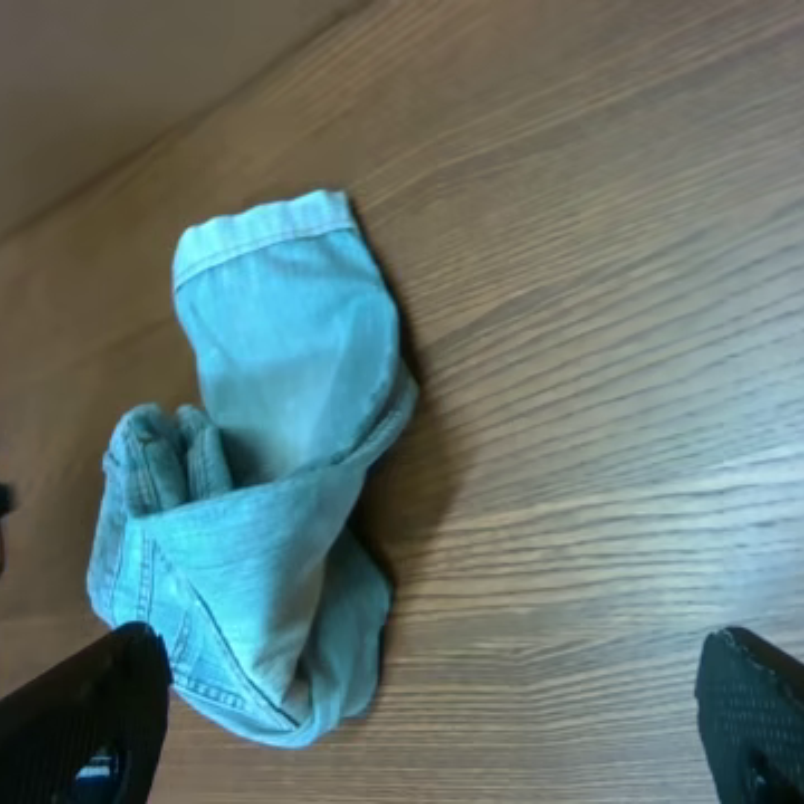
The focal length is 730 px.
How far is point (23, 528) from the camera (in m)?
0.64
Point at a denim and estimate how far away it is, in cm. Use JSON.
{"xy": [231, 561], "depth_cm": 34.4}
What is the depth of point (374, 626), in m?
0.43
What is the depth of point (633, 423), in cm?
37.7
